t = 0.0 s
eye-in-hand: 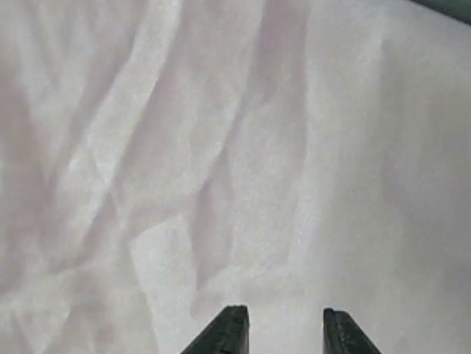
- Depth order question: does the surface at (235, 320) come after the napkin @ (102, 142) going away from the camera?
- no
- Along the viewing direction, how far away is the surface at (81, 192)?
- 9.4 inches
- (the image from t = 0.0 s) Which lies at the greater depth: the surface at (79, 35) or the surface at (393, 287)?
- the surface at (79, 35)
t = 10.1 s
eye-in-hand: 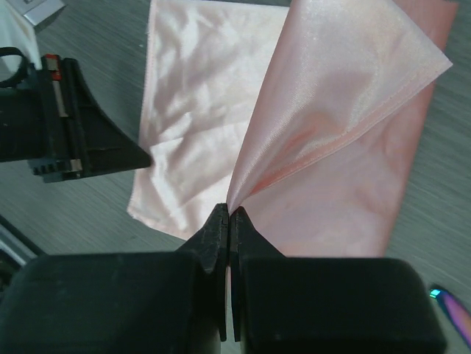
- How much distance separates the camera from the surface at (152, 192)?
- 12.9 inches
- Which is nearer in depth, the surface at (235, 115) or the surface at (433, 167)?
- the surface at (433, 167)
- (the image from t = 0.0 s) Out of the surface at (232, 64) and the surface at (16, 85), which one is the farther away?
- the surface at (16, 85)
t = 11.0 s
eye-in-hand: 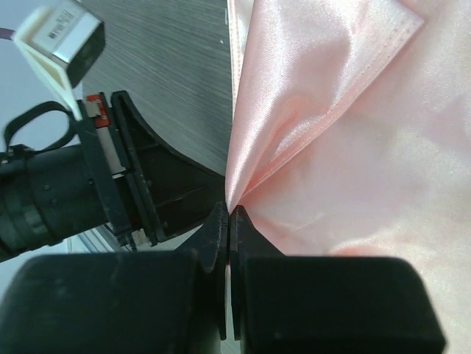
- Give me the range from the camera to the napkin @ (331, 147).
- 7.2 inches
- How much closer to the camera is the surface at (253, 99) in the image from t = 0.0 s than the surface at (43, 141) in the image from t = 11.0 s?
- 10.1 inches
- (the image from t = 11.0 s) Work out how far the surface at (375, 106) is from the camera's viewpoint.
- 6.4 inches
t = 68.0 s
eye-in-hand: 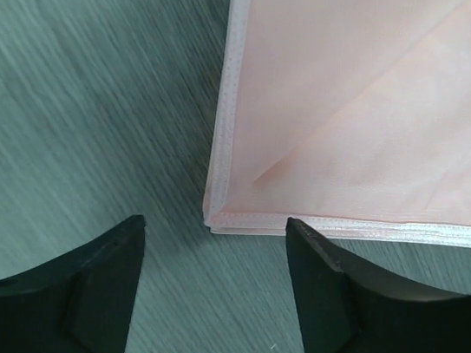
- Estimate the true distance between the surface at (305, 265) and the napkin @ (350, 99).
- 3.9 inches
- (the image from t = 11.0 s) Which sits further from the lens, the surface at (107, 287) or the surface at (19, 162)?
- the surface at (19, 162)
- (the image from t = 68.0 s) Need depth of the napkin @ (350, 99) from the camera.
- 6.9 inches
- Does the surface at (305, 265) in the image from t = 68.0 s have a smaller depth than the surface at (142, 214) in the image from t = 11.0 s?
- yes
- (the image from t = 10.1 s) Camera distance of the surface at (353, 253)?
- 10.1 inches
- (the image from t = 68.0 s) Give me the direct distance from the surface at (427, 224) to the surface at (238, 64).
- 5.6 inches
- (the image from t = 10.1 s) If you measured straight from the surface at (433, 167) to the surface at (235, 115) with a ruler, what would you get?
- 7.0 inches
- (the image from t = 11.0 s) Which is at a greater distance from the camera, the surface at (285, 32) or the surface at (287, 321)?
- the surface at (285, 32)
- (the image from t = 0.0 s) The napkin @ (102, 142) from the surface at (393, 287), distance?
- 4.6 inches
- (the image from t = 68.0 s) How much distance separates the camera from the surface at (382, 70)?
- 6.9 inches
